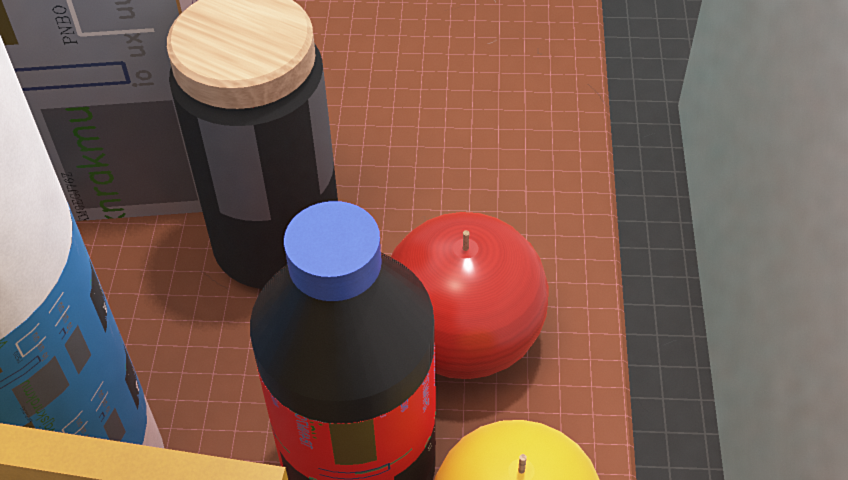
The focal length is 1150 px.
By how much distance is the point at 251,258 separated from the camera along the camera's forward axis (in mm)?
511

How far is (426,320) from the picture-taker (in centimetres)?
39.3

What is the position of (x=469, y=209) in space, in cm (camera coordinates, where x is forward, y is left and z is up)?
(56.4, -2.2, 1.5)

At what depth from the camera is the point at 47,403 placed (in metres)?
0.37

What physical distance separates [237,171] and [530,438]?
0.16 metres

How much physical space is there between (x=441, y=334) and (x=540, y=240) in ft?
0.36

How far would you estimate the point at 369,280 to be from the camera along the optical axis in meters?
0.36

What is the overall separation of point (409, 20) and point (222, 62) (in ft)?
0.76

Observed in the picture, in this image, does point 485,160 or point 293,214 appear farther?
point 485,160

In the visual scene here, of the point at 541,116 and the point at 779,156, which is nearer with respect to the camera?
the point at 541,116

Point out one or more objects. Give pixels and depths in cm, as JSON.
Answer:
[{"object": "bottle", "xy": [346, 353], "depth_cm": 37.2}]

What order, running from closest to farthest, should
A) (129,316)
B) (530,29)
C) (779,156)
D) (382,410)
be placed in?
(382,410)
(129,316)
(530,29)
(779,156)

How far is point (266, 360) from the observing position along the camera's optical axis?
0.39 metres

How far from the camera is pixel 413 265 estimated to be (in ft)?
1.54

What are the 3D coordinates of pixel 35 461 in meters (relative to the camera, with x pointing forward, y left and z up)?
(0.239, 0.081, -0.046)

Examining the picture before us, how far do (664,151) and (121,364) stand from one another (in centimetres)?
110.9

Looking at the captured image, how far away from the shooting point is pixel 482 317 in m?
0.46

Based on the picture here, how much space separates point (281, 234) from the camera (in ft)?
1.64
